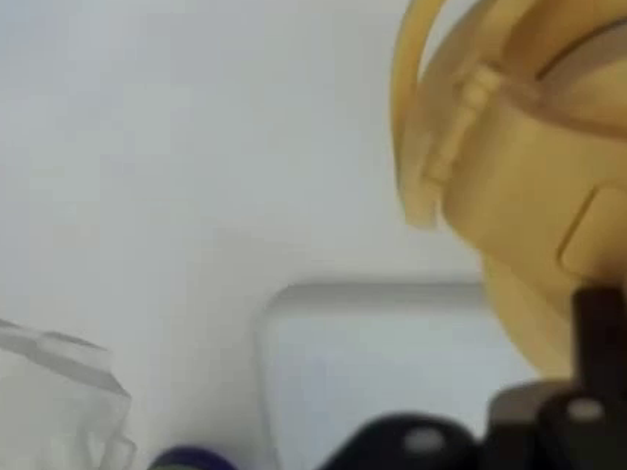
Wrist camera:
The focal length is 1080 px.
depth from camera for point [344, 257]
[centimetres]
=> 45.4
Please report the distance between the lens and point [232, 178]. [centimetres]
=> 45.3
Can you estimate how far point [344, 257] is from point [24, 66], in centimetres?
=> 14.5
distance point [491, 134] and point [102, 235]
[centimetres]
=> 33.9
